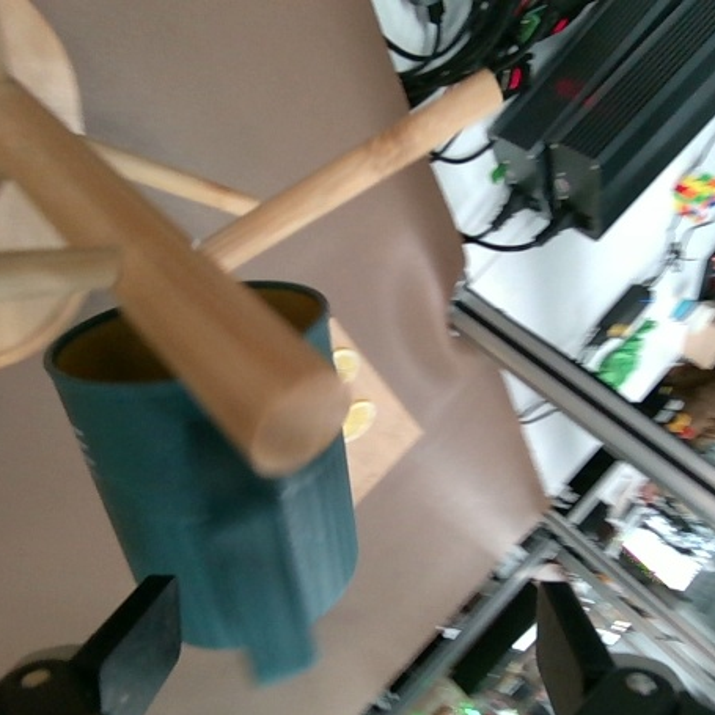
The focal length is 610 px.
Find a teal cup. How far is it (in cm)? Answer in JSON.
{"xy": [258, 549], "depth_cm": 15.7}
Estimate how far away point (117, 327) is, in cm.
16.4
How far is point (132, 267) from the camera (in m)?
0.138
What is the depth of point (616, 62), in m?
0.562
